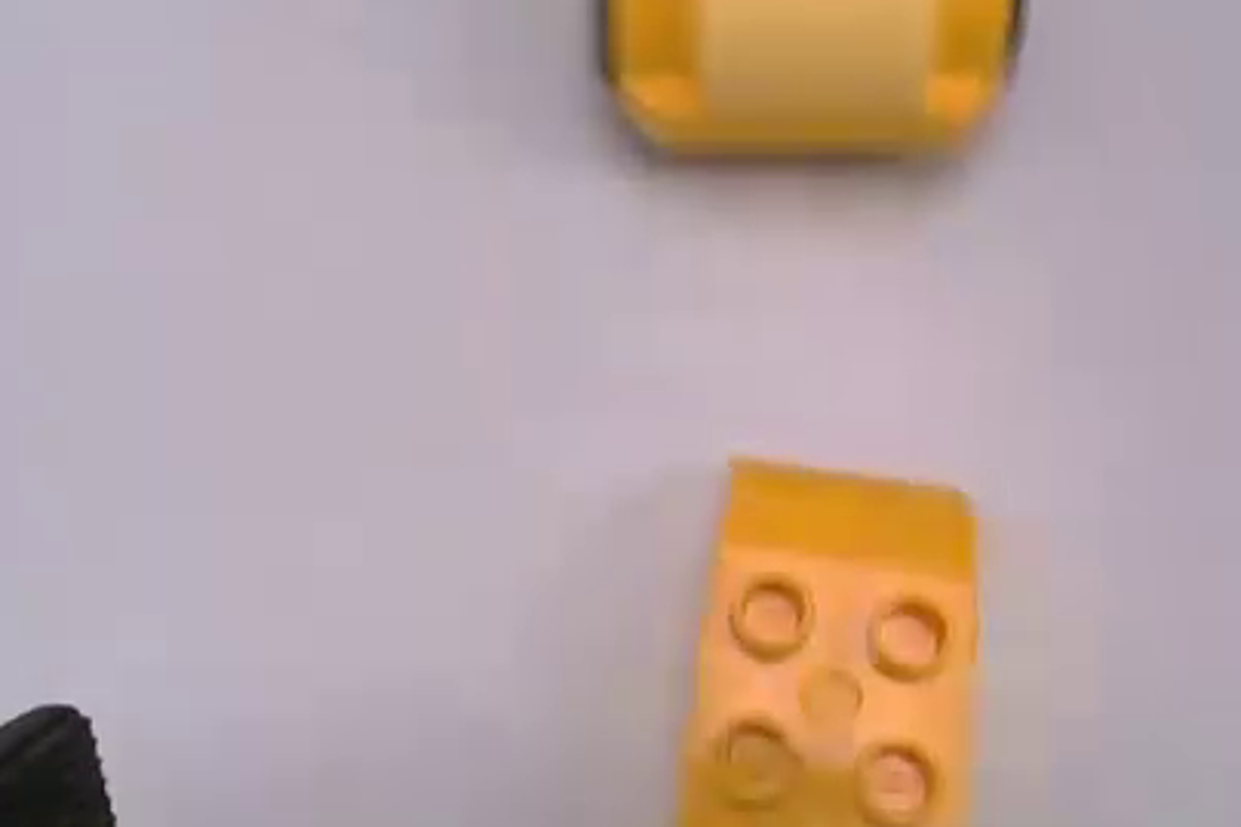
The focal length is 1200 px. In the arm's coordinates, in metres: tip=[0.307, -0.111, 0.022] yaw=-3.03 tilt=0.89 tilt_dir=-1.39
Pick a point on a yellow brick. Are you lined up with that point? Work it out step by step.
Yellow brick: pixel (821, 739)
Where the gripper would land, going straight down: (721, 797)
Error right in the picture ≈ 0.012 m
Error up in the picture ≈ 0.006 m
Picture right, in the arm's axes = (cos(yaw), sin(yaw)) = (cos(-3.03), sin(-3.03)) = (-0.994, -0.111)
Picture up, in the arm's axes = (-sin(yaw), cos(yaw)) = (0.111, -0.994)
Move = error right · picture right + error up · picture up = 0.012 · (-0.994, -0.111) + 0.006 · (0.111, -0.994) = (-0.011, -0.007) m
Target = tip + move = (0.307, -0.111) + (-0.011, -0.007) = (0.296, -0.118) m
Distance to move = √((-0.011)² + (-0.007)²) = 0.013 m
Lined up (within 0.02 m)? 0.013 < 0.02, so yes
